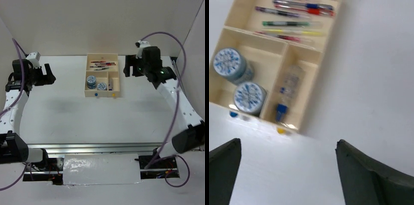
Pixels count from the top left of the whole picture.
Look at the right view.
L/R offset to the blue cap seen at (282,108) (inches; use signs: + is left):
1
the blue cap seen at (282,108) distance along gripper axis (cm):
21
